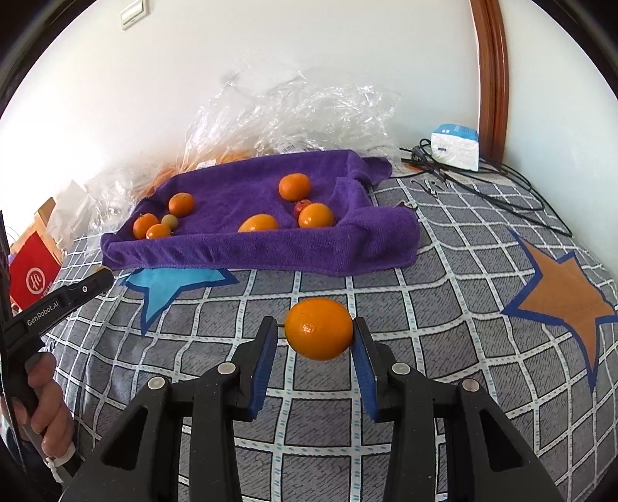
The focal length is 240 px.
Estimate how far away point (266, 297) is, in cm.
19.0
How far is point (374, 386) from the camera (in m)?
0.071
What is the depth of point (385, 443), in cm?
9.8
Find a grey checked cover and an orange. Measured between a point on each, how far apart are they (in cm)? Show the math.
Grey checked cover: at (312, 445), depth ≈ 10.4 cm
Orange: at (318, 324), depth ≈ 10.3 cm
Gap in the image plane ≈ 7.3 cm
Depth gap = 10.4 − 10.3 = 0.1 cm
Straight-line distance = √(gap in the image plane² + depth gap²) = √(7.3² + 0.1²) = 7.3 cm
